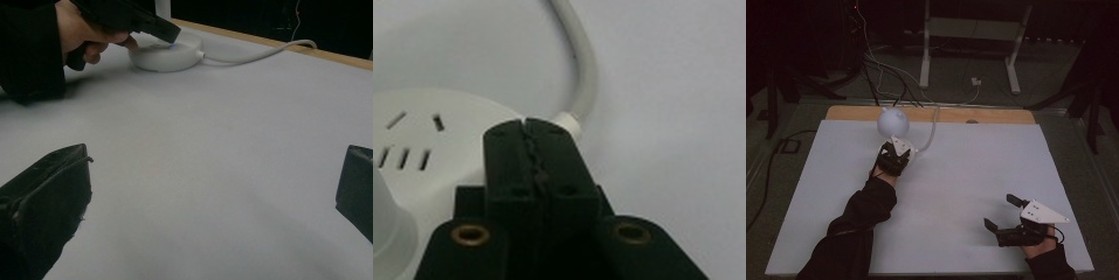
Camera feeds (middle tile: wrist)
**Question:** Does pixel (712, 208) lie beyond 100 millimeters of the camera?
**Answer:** yes

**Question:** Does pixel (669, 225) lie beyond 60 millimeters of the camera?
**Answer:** yes

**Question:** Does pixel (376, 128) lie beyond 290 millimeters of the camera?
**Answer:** no

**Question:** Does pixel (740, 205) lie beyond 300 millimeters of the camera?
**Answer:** no

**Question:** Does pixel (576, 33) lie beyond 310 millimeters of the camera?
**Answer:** no

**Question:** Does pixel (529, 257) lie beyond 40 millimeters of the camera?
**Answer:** yes

